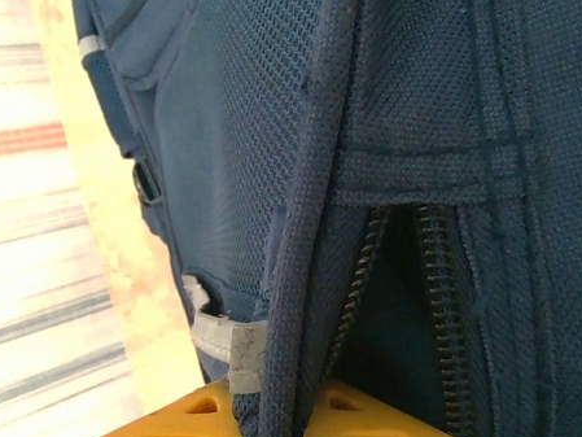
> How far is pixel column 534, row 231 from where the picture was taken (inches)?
3.2 inches
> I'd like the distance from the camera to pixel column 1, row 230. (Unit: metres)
0.590 metres
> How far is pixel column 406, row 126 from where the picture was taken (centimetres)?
6.8 centimetres
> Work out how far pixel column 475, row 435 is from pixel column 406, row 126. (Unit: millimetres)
53 millimetres
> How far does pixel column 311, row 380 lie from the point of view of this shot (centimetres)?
7.1 centimetres
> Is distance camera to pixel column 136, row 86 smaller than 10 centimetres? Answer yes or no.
no
